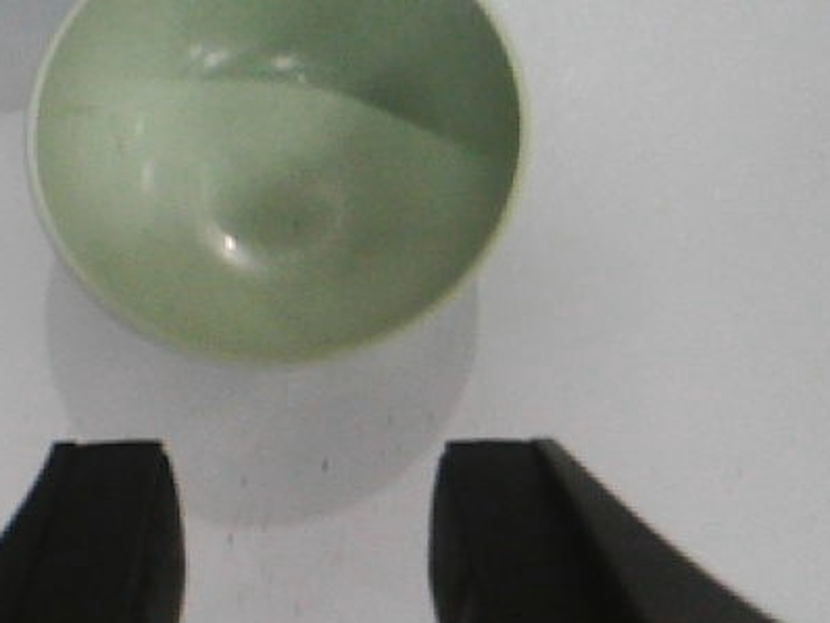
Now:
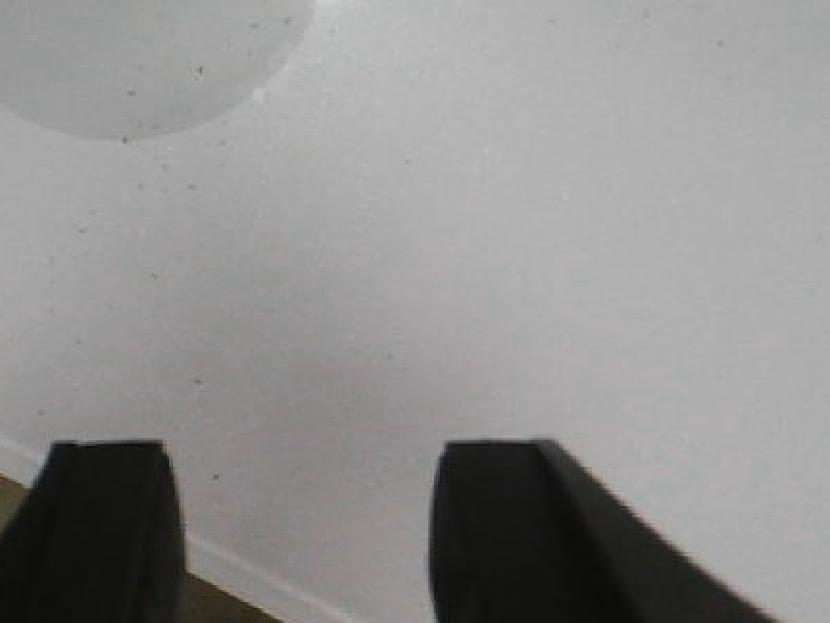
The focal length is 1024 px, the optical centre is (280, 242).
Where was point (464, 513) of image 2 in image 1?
on the gripper
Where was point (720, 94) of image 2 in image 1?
out of view
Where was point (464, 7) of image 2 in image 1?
[637, 443]
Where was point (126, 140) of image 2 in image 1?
[230, 551]
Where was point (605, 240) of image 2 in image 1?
out of view
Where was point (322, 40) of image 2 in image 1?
hidden
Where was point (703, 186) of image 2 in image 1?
out of view
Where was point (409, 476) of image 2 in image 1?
out of view
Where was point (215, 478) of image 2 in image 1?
out of view
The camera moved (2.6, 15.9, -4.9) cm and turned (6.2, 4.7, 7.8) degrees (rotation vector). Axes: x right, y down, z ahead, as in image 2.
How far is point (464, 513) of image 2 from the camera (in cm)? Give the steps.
Match in image 1: it moves with the camera, so can't triangulate
Depth by eye ≈ 9.8 cm
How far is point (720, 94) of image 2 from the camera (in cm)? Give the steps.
Match in image 1: out of view, so can't triangulate
Depth by eye ≈ 34.1 cm
